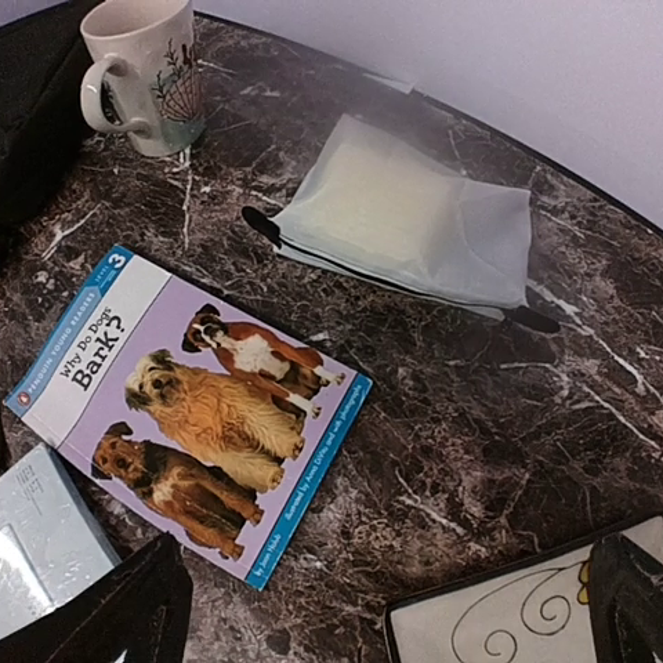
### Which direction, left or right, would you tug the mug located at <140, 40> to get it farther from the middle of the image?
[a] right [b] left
b

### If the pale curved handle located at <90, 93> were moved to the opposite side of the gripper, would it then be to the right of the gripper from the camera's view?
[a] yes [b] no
a

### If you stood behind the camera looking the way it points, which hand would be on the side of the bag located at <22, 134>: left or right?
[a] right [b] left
b

